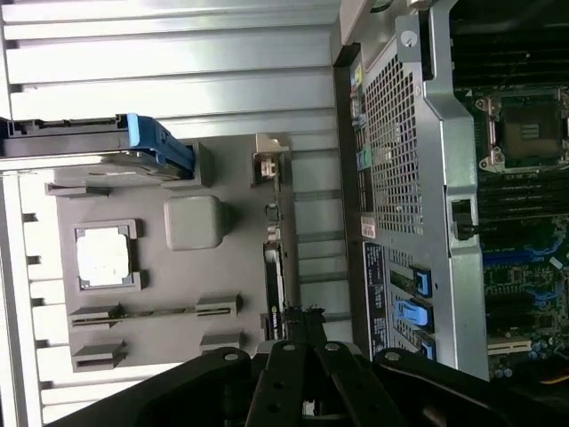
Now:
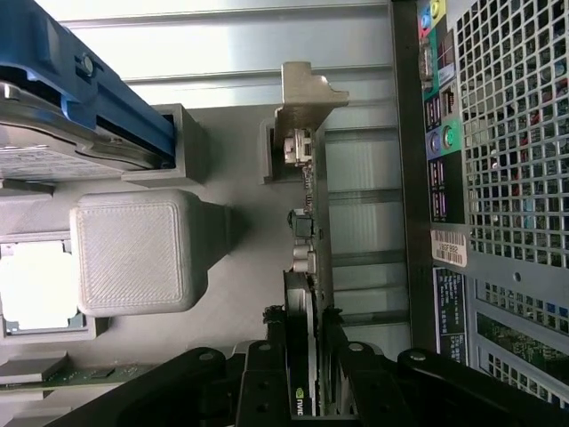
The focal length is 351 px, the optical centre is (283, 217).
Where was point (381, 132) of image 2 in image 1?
[330, 152]
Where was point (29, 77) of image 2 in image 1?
[150, 150]
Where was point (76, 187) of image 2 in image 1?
[125, 191]
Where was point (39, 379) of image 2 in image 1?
[106, 315]
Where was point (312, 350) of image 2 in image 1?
[277, 282]
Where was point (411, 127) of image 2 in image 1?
[346, 149]
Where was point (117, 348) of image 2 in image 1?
[153, 299]
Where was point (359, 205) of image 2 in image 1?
[315, 201]
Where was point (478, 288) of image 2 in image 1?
[390, 254]
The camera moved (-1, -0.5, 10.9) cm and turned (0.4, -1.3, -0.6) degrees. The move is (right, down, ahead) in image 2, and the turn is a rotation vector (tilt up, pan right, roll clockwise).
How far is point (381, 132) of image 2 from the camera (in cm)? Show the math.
In image 1: (330, 152)
Lens distortion: small
With the camera's turn undone = (330, 152) rotated by (-0.4, 1.3, 0.6) degrees = (339, 155)
Parallax in x = 339 - 381 = -42 px
Pixels from centre = 339 - 283 = 56 px
Depth = (focal length * move right - pixels from centre * move ahead) / parallax = (351 * (-1) - 56 * 10.9) / (-42) = (-351 - 610.4) / (-42) = -961.4 / (-42) = 22.9 cm
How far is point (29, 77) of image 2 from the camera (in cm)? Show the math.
In image 1: (150, 150)
Lens distortion: small
With the camera's turn undone = (150, 150) rotated by (-0.4, 1.3, 0.6) degrees = (160, 152)
Parallax in x = 160 - 29 = 131 px
Pixels from centre = 160 - 283 = -123 px
Depth = (focal length * move right - pixels from centre * move ahead) / parallax = (351 * (-1) - (-123) * 10.9) / 131 = (-351 - (-1340.7)) / 131 = 989.7 / 131 = 7.6 cm
